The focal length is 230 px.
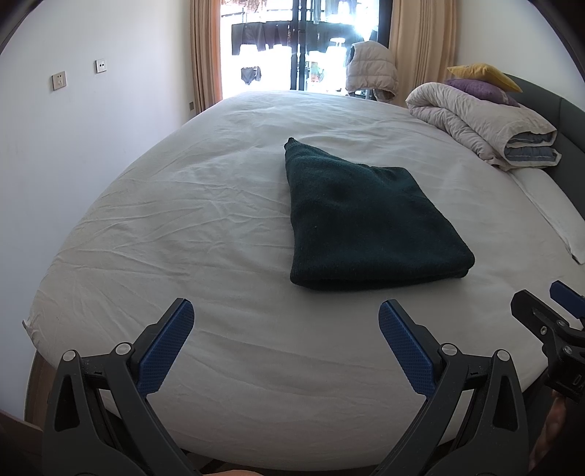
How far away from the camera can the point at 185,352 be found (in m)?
0.182

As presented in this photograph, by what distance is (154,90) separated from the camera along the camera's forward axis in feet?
4.301

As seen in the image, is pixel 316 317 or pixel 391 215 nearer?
pixel 316 317

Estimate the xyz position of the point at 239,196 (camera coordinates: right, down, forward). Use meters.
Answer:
(-0.077, -0.062, 0.359)

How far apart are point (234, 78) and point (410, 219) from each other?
346.7 cm

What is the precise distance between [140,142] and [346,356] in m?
1.840

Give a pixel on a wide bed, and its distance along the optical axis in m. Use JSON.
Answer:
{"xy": [154, 227], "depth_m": 0.300}

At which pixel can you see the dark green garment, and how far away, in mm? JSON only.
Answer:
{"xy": [362, 223], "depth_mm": 292}

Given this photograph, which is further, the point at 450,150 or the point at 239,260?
the point at 450,150

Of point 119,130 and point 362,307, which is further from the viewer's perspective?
point 119,130

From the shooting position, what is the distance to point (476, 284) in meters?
0.239

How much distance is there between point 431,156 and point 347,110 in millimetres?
507

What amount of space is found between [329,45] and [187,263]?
3232 millimetres

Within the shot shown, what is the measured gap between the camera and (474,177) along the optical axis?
0.533 m

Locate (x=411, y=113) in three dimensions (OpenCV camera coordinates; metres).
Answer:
(0.827, -0.797, 1.159)

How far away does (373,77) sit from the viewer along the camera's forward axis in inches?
62.36

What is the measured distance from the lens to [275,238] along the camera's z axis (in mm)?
296

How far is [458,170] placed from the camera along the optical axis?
554 mm

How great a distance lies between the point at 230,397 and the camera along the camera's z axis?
15.4 centimetres
